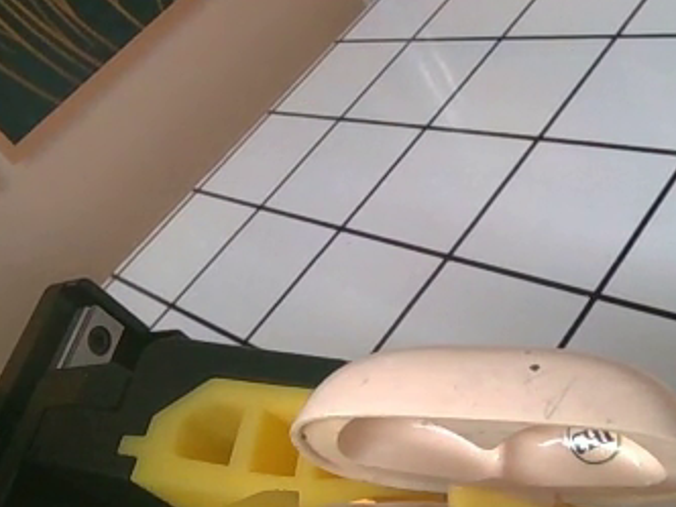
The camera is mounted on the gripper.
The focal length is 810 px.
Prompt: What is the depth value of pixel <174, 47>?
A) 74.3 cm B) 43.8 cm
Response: A

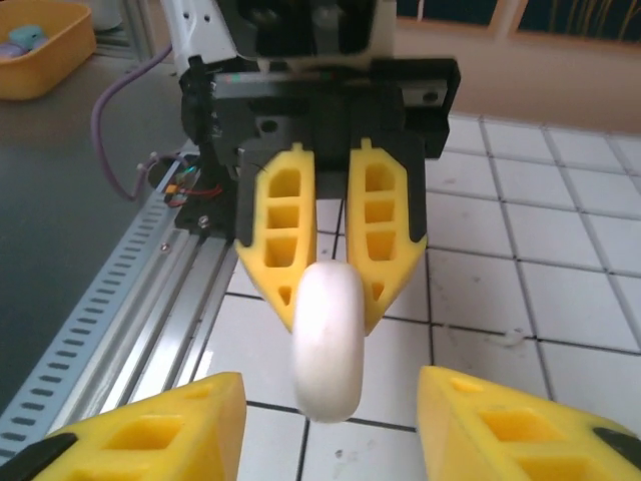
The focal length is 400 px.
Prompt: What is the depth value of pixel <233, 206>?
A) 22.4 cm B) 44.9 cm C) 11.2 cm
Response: B

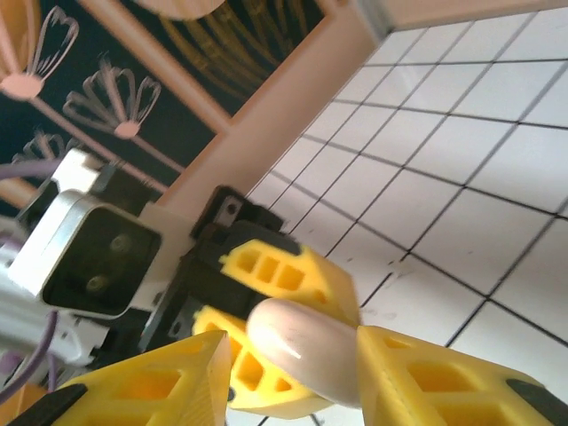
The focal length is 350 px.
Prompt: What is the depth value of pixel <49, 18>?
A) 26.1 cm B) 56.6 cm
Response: B

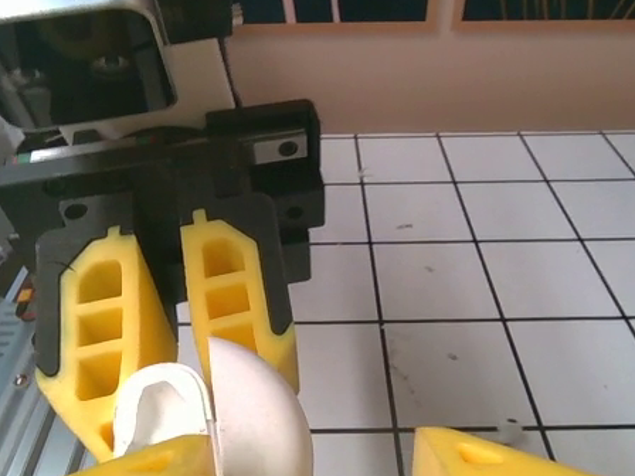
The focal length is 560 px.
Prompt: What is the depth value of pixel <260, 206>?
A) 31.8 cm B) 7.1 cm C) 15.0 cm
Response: C

